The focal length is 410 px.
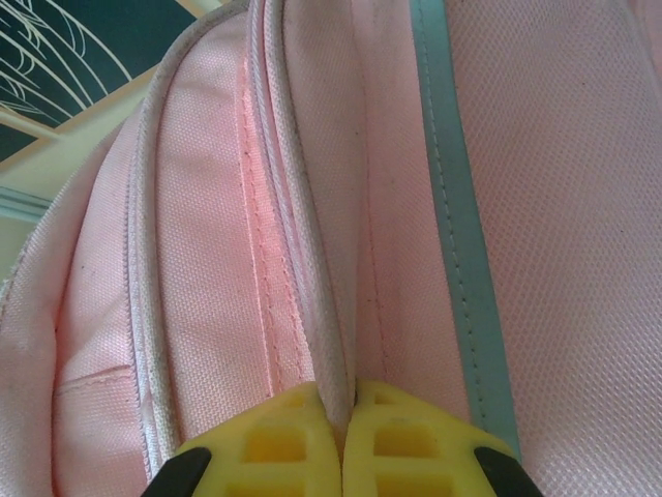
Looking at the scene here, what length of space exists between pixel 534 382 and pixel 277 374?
0.203 ft

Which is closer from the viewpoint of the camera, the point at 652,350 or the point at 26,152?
the point at 652,350

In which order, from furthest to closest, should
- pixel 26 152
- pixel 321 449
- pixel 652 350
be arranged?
pixel 26 152
pixel 652 350
pixel 321 449

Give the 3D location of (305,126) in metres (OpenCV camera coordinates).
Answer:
(-0.006, -0.029, 0.096)

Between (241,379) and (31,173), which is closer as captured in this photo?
(241,379)

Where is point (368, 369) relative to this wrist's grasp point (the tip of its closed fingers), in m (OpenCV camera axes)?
(0.007, -0.005, 0.009)

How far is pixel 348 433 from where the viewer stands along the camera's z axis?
67 millimetres

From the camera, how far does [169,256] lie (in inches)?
4.57

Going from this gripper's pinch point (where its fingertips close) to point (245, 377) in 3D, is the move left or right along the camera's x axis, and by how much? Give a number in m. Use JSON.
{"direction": "left", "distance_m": 0.024}

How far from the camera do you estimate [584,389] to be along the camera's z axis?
3.68 inches

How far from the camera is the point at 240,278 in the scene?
0.112m

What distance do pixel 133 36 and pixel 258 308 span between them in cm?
41.6

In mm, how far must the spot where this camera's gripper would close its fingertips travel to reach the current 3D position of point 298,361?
15

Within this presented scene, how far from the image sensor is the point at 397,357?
4.05 inches

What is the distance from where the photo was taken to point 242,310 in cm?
11.0

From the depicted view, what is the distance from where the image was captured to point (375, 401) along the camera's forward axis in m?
0.079

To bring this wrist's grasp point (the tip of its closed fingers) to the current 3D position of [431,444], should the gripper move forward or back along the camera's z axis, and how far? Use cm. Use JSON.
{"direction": "back", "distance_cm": 2.7}

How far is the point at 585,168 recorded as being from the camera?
0.335 ft

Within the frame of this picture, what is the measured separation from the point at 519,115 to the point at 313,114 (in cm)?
5.3

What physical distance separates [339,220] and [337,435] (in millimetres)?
47

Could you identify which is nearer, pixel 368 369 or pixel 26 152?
pixel 368 369

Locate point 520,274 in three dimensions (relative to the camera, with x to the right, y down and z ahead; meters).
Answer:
(0.046, 0.005, 0.099)

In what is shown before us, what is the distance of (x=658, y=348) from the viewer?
9.4cm

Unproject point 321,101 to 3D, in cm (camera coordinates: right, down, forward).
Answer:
(-0.2, -3.7, 10.0)

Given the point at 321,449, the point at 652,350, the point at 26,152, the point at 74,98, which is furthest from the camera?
the point at 26,152

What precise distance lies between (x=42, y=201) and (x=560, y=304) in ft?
2.984

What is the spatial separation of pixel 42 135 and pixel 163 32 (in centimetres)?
29.5
